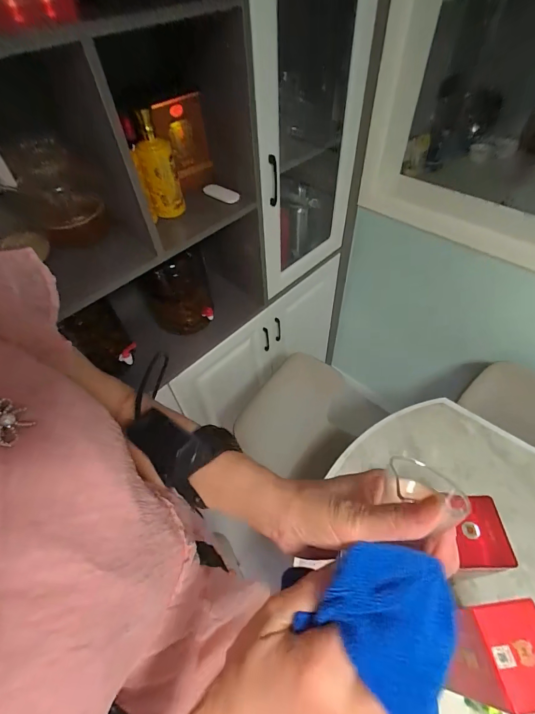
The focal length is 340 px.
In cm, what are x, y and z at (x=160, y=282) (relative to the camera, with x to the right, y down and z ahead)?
(-28.7, -19.9, 91.0)

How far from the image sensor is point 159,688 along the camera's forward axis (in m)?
0.294

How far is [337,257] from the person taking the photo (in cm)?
124.4

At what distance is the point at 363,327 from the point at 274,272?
692mm

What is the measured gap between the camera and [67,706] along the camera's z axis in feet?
0.476

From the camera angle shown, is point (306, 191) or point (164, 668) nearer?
point (164, 668)

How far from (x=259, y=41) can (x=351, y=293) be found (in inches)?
42.48

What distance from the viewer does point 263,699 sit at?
7.19 inches

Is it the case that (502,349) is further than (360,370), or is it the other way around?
(360,370)

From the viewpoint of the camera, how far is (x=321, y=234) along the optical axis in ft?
3.868

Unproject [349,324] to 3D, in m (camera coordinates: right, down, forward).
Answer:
(0.392, -0.156, 1.621)

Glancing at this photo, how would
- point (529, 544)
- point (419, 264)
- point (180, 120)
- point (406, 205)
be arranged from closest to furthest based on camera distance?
point (180, 120) < point (529, 544) < point (406, 205) < point (419, 264)

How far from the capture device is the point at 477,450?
3.209 ft

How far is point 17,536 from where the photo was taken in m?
0.157

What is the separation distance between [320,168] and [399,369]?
3.249 feet

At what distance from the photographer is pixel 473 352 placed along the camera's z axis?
136.1cm

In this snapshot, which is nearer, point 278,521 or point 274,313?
point 278,521

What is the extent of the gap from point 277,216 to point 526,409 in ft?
3.173

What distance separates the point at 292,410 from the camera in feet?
3.841

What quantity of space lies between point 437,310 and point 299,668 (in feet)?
4.623

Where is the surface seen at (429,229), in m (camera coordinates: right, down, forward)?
(0.512, -0.403, 1.068)

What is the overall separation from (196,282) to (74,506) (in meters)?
0.788

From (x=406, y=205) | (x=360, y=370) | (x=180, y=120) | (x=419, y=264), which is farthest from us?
(x=360, y=370)
